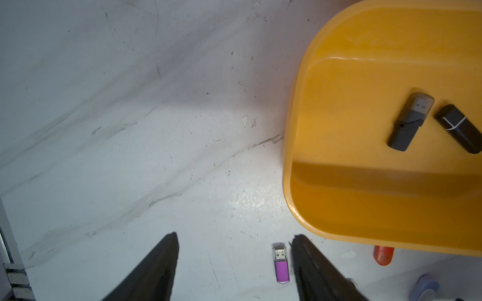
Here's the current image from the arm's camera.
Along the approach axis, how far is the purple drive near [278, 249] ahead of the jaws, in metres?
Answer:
The purple drive near [278, 249] is 0.077 m ahead.
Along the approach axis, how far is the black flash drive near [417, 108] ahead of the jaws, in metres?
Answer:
The black flash drive near [417, 108] is 0.101 m ahead.
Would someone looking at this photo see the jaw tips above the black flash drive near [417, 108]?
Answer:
No.
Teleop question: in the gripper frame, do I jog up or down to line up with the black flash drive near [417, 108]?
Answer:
In the end effector's frame, pointing straight at the black flash drive near [417, 108] requires the gripper to move up.
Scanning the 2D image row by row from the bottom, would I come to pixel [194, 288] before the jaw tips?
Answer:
Yes.
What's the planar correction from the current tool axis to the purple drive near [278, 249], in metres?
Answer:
To line the gripper up with the purple drive near [278, 249] in its own frame, it should move 0.053 m to the right and 0.118 m down.
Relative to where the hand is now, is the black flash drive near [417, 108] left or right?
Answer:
Pretty sure it's right.
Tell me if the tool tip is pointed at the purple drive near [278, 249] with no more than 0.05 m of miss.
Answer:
no
